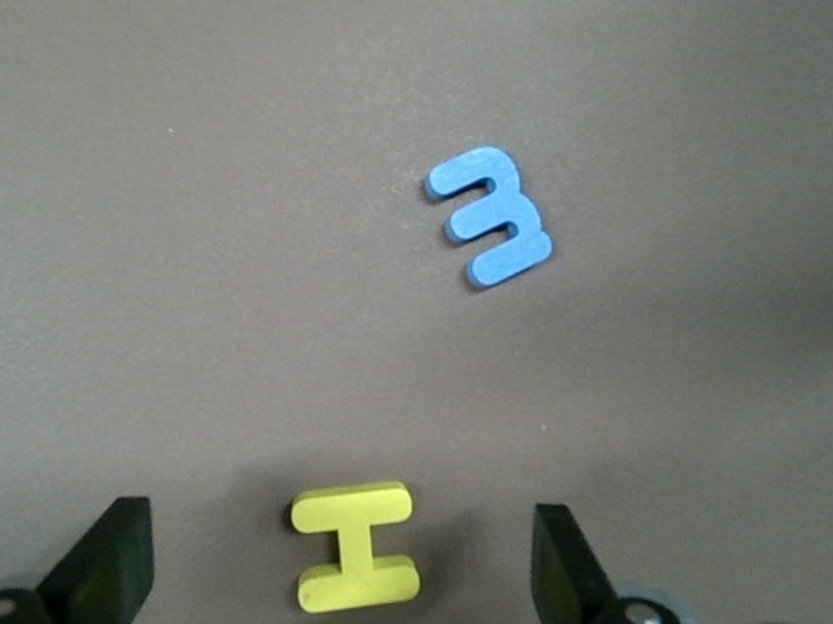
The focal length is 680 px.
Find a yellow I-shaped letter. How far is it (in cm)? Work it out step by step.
Location: (358, 581)
Endpoints: (348, 487), (360, 605)
Apparent size = sqrt((360 - 348)**2 + (605 - 487)**2) = 119 px
Physical size ~ 3.0 cm
Depth = focal length * physical size / apparent size = 680 * 3.0 / 119 = 17.1 cm
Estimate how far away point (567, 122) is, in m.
0.20
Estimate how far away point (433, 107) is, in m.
0.20
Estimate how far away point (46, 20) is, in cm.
18.7
